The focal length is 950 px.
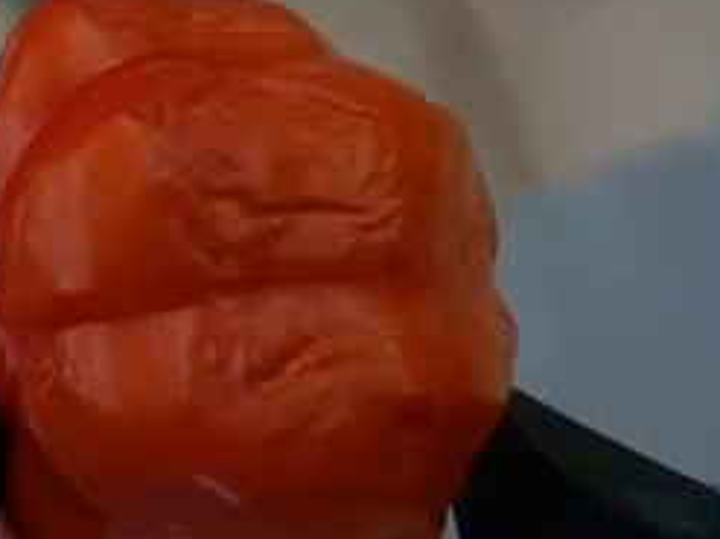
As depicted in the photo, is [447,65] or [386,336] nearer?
[386,336]

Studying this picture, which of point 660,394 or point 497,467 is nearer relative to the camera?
point 497,467

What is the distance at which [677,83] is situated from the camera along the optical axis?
0.388m

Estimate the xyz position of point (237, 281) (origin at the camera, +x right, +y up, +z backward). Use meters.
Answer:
(-0.011, -0.001, -0.082)

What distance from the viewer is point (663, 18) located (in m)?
0.398

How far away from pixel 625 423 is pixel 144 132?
0.299 metres

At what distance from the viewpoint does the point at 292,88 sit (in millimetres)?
88

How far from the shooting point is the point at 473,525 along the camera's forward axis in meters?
0.101

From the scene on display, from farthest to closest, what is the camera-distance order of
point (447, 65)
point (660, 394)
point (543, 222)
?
point (447, 65) > point (543, 222) > point (660, 394)

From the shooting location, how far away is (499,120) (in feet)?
1.311

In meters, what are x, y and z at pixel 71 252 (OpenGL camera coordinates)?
(-0.025, 0.002, -0.080)

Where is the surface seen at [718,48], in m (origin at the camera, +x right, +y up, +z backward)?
(0.130, 0.083, -0.389)

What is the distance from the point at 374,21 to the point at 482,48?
0.050 meters

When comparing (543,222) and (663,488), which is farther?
(543,222)

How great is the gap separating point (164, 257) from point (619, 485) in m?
0.042

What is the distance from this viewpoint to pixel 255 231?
8.2 cm

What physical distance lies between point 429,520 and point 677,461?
0.899 ft

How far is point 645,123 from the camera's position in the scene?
386mm

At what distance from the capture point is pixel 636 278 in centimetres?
36.8

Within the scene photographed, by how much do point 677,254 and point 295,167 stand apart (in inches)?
12.05

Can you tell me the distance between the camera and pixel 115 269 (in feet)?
0.262

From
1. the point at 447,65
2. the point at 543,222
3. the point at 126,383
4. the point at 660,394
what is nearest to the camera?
the point at 126,383
